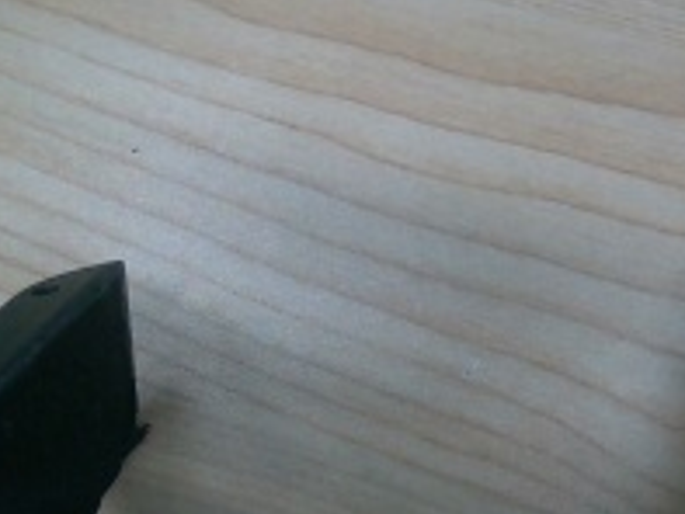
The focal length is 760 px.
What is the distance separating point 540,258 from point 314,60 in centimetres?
5.2

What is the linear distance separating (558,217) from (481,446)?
0.125 ft

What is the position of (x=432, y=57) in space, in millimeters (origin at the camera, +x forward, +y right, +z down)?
(131, 16, -34)

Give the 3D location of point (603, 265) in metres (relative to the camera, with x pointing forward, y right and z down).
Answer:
(0.110, 0.039, 0.001)

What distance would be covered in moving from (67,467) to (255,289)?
42 mm

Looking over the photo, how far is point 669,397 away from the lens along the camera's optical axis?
100mm

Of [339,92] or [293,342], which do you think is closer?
[293,342]

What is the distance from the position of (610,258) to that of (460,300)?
0.024 metres

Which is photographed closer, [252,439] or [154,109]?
[252,439]

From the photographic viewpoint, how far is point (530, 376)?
0.103 m

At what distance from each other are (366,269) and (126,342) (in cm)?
3.8

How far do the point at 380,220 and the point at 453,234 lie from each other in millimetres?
11

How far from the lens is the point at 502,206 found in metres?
0.116

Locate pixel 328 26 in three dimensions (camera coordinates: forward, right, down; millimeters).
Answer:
(135, -2, -41)

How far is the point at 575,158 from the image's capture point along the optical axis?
120mm

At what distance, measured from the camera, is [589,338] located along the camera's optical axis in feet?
0.344

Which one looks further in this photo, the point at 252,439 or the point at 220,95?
the point at 220,95

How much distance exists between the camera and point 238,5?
13.8 centimetres

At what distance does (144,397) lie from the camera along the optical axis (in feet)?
0.338

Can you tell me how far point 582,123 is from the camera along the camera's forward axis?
12.3 centimetres

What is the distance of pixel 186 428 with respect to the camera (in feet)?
0.330
